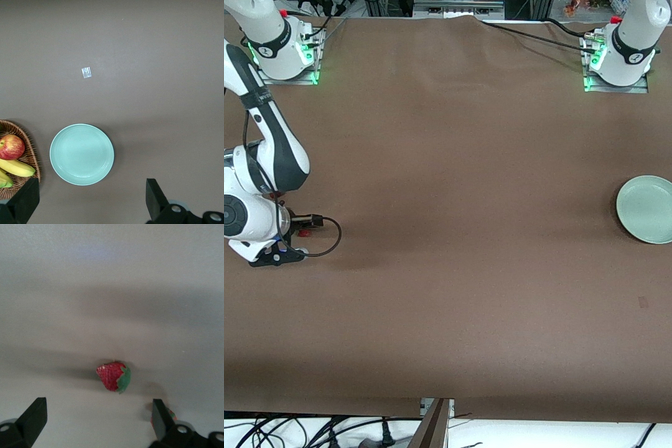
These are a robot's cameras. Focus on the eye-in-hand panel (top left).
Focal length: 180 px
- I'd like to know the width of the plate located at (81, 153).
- approx. 19.9 centimeters
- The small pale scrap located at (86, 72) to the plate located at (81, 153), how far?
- approx. 25.6 centimeters
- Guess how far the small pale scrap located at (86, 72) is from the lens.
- approx. 54.6 centimeters
